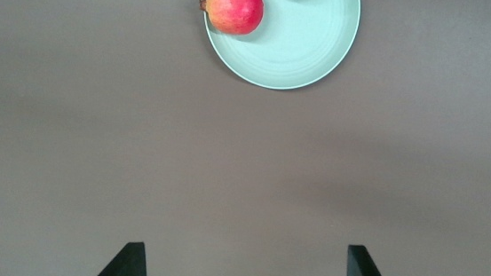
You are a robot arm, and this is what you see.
I need the approach-axis distance from the fingertips to the pale mint green round plate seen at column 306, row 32. Reply in plain English.
Answer: Still 381mm.
What is the two-direction offset between the gripper axis and the pale mint green round plate? Reply in plain English.
Answer: 67mm to the right and 162mm up in the tool frame.
